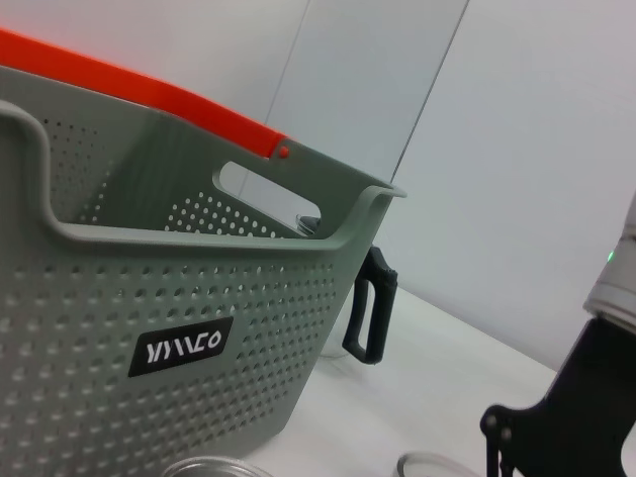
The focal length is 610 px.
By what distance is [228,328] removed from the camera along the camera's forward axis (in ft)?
1.000

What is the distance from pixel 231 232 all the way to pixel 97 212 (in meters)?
0.115

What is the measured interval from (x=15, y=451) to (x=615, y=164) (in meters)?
0.823

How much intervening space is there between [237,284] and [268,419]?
139 millimetres

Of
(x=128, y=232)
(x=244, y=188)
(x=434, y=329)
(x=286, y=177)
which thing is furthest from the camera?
(x=434, y=329)

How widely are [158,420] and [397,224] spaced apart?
752 millimetres

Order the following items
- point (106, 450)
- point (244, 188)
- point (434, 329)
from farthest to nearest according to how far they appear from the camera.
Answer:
1. point (434, 329)
2. point (244, 188)
3. point (106, 450)

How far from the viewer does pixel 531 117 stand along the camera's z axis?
89.7cm

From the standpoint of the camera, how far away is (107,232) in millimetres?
218

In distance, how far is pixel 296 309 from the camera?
35.6 centimetres

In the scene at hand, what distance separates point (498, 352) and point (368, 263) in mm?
378

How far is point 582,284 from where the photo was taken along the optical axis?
874 mm

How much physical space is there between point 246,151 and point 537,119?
552 mm

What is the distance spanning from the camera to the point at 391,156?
3.124ft

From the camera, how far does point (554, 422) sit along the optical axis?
1.135 ft

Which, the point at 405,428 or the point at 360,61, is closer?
the point at 405,428

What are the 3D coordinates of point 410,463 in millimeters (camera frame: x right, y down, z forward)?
(72, 176, 482)

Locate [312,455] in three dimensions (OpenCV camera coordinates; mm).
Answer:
(-4, 155, 439)

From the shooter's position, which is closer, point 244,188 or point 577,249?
point 244,188

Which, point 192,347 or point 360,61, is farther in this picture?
point 360,61

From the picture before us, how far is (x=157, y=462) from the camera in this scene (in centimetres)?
30.7

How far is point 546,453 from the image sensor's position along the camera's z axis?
1.127 feet

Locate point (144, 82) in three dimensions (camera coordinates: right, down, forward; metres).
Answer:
(-0.141, -0.127, 0.504)
